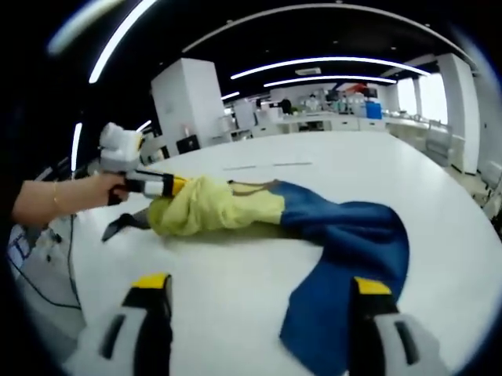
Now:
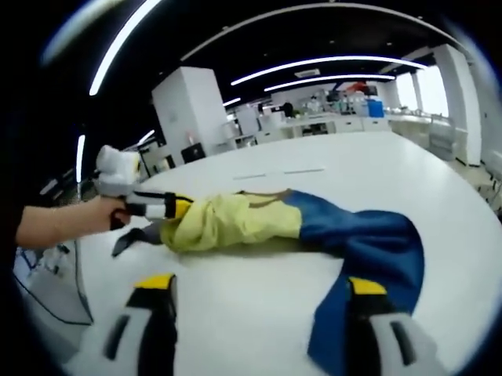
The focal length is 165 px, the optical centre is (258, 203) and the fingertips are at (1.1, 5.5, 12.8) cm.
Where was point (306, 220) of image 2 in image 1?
[288, 207]
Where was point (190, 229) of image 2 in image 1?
[176, 214]
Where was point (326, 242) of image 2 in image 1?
[306, 229]
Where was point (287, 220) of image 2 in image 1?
[270, 207]
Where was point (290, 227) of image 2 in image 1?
[272, 213]
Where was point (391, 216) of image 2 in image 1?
[376, 207]
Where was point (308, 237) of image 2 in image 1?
[289, 223]
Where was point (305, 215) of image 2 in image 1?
[288, 203]
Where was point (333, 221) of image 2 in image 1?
[316, 209]
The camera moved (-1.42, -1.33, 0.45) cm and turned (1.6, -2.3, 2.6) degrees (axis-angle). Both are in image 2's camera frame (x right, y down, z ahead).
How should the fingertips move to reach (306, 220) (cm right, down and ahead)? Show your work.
Same point in image 1: (288, 207)
Lens distortion: small
With the camera's turn undone = (288, 207) rotated by (-1.6, 2.3, -2.6) degrees = (295, 210)
Parallax in x = 295 - 306 = -11 px
Pixels from centre = 295 - 258 = 37 px
Depth = (focal length * move right - pixels from centre * move ahead) / parallax = (165 * (-1.42) - 37 * 0.45) / (-11) = (-234.3 - 16.65) / (-11) = -250.95 / (-11) = 22.8 cm
Right of the camera ~ 6.9 cm
Down from the camera ~ 2.5 cm
Offset = (right, down, depth) - fingertips = (6.9, 2.5, 22.8) - (1.1, 5.5, 12.8) = (5.8, -3.0, 10.0) cm
If I closed now, would that point be between the fingertips? no
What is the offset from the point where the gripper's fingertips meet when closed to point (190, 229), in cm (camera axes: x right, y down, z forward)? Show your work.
Same point in image 1: (176, 214)
Lens distortion: small
With the camera's turn undone = (176, 214) rotated by (-1.6, 2.3, -2.6) degrees = (185, 222)
Parallax in y = 222 - 229 = -7 px, too small to triangulate
Depth ~ 23.4 cm
Right of the camera ~ -10.4 cm
Down from the camera ~ 4.1 cm
Offset = (right, down, depth) - fingertips = (-10.4, 4.1, 23.4) - (1.1, 5.5, 12.8) = (-11.5, -1.4, 10.6) cm
If I closed now, would that point be between the fingertips? no
